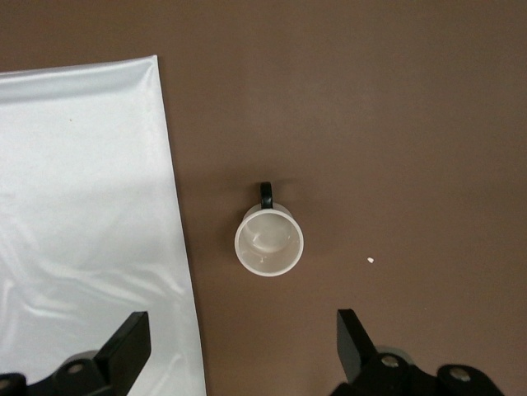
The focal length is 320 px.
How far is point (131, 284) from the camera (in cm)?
53.9
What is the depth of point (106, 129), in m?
0.494
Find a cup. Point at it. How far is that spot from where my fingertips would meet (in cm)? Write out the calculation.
Where the fingertips would meet: pixel (244, 315), depth ≈ 16.4 cm
Cup: pixel (269, 238), depth ≈ 52.6 cm
Ahead = object depth - fingertip depth = 52.6 - 16.4 = 36.2 cm
Right of the fingertips ≈ 1.8 cm
Down from the fingertips ≈ 0.5 cm
Total distance = √(ahead² + right² + down²) = √(36.2² + 1.8² + 0.5²) = 36.2 cm
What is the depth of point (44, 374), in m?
0.565
